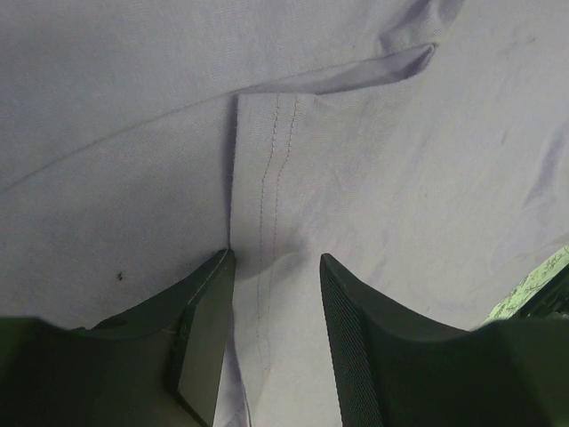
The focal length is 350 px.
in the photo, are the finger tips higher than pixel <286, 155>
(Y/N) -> N.
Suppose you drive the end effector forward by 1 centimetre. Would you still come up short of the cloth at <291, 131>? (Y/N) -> Y.
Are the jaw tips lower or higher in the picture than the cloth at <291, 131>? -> Lower.
